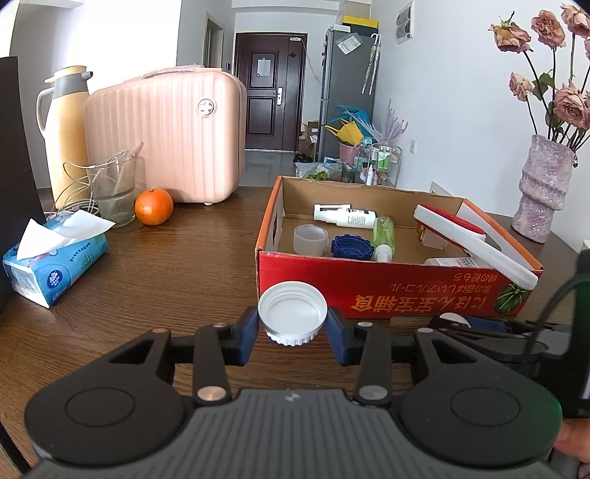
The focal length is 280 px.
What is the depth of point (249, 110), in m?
4.222
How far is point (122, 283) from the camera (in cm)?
27.7
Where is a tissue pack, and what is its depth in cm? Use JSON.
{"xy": [55, 258], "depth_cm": 23.0}
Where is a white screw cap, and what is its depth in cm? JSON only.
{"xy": [292, 312], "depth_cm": 15.0}
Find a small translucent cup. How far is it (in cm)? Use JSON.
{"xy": [310, 240], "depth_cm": 33.9}
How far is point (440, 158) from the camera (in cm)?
133.8
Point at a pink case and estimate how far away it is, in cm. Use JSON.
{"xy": [166, 136], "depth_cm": 39.5}
